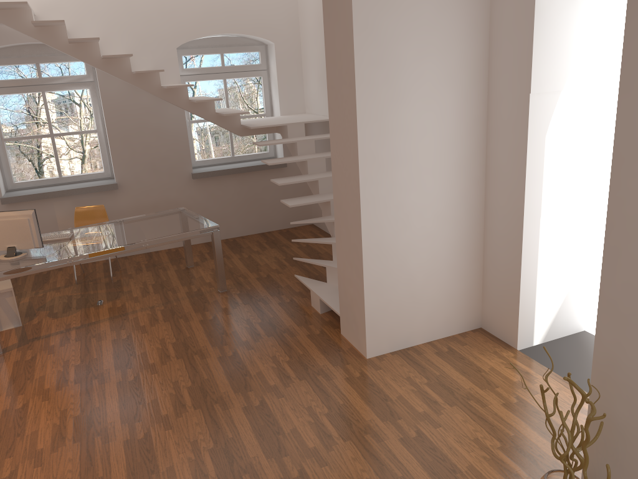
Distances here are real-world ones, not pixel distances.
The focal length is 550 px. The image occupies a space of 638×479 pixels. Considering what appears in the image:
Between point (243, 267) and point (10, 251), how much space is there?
2.50 metres

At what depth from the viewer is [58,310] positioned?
5.79m

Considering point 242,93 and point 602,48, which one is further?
point 242,93

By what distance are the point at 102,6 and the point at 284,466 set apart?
5.76 m

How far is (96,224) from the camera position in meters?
6.10

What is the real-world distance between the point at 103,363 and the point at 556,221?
384 cm

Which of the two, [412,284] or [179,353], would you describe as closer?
[412,284]

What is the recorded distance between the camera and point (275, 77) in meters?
7.65

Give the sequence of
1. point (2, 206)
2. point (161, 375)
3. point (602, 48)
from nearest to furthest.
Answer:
1. point (602, 48)
2. point (161, 375)
3. point (2, 206)

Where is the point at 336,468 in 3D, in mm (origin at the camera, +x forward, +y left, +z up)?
(3262, -101, -1348)

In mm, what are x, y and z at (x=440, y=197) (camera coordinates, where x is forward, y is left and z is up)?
(4315, -946, 328)

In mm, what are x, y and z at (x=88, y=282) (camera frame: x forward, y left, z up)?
(6539, 2725, -505)

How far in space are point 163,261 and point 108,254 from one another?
187 centimetres

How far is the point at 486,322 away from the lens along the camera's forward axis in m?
4.75

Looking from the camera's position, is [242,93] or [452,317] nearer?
[452,317]

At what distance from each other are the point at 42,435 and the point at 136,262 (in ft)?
11.7

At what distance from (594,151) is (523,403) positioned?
1.97m

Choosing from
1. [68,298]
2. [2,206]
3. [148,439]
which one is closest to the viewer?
[148,439]

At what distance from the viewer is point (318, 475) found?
321 centimetres

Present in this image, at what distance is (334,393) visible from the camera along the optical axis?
158 inches

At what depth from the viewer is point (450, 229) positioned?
4.43 meters

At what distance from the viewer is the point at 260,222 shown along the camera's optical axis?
8013 millimetres

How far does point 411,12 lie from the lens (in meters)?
3.83
